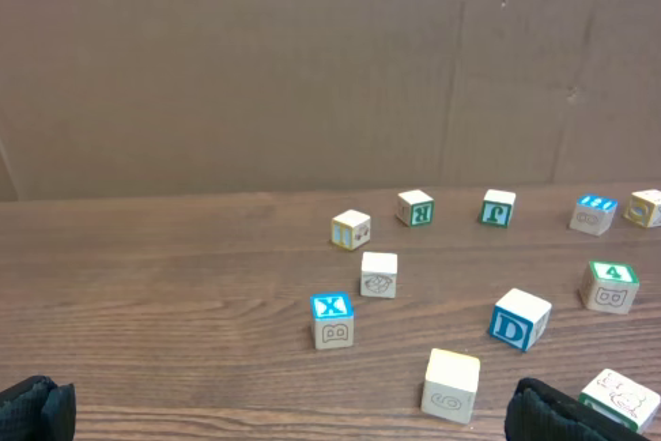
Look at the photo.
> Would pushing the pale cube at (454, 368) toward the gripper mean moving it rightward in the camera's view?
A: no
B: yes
A: no
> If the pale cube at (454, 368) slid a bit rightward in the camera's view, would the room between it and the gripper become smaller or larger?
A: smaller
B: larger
B: larger
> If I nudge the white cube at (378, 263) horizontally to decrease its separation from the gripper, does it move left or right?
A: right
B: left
B: left
